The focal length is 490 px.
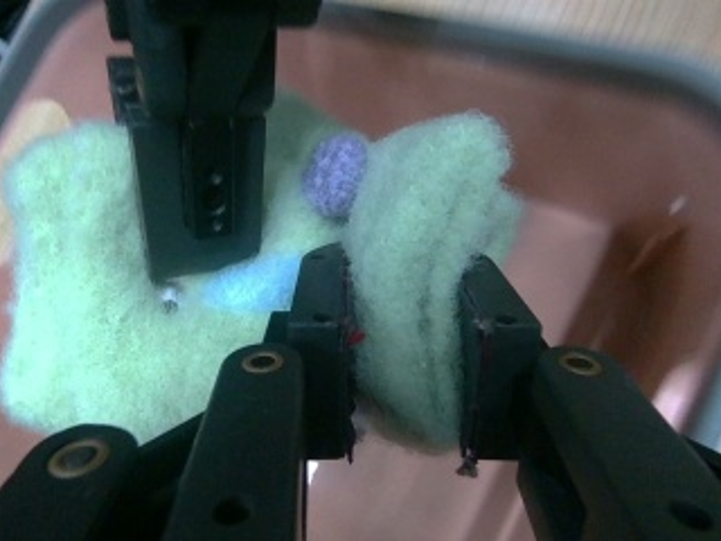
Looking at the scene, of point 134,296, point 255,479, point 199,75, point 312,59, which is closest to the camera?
point 255,479

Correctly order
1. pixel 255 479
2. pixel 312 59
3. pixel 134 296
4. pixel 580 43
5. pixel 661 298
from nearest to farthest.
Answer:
pixel 255 479 → pixel 134 296 → pixel 580 43 → pixel 661 298 → pixel 312 59

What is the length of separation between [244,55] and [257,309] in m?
0.047

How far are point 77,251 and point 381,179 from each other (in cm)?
5.7

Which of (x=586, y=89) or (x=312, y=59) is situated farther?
(x=312, y=59)

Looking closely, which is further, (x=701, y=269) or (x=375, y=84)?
(x=375, y=84)

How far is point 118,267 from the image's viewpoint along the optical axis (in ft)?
0.290

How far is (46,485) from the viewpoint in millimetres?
50

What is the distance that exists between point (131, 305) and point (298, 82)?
0.426 ft

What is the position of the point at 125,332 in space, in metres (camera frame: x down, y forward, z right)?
(0.011, 0.089, -0.044)

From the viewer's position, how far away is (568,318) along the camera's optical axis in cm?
17.4

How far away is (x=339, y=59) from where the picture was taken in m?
0.164

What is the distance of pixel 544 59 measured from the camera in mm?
119

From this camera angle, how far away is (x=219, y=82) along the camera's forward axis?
7.0cm

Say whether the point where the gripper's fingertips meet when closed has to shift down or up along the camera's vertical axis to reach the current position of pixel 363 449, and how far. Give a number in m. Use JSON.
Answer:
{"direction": "down", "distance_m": 0.063}

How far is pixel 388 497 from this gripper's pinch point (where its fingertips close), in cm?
10.5

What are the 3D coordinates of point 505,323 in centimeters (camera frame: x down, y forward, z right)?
(0.8, 7.7, 2.2)

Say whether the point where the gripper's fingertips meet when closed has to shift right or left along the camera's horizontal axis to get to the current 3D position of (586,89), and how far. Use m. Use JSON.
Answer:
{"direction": "right", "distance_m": 0.049}

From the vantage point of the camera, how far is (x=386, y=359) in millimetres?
85

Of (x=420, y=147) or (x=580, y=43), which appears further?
(x=580, y=43)

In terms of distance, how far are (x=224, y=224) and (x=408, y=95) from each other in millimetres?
98

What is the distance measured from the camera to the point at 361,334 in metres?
0.087

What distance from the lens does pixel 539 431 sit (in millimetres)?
72

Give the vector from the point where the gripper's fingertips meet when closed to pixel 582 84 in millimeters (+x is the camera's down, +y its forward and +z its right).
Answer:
(-53, 6, 47)

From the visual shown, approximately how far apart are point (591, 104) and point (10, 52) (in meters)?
0.223

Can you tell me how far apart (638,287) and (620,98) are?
7.5 centimetres

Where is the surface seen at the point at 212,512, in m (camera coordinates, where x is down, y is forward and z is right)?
(0.023, 0.045, -0.014)
